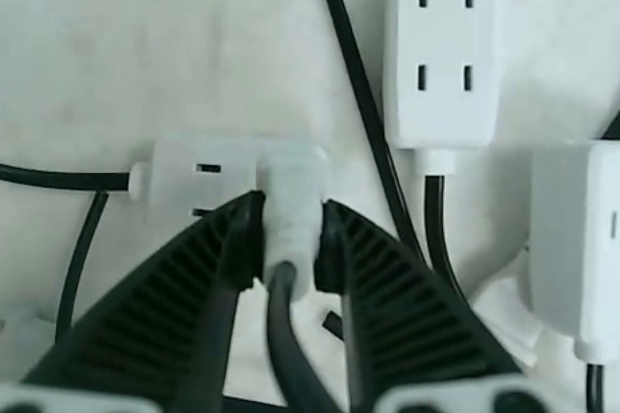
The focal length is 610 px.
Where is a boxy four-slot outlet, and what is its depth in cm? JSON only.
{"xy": [443, 55], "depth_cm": 16.1}
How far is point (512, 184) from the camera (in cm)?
18.0
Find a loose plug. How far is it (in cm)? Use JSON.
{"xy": [16, 335], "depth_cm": 18.5}
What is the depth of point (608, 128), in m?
0.179
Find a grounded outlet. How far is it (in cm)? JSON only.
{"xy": [597, 229], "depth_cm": 14.8}
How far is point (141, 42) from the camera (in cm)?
19.3
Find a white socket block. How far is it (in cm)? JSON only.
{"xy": [192, 180], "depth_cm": 18.7}
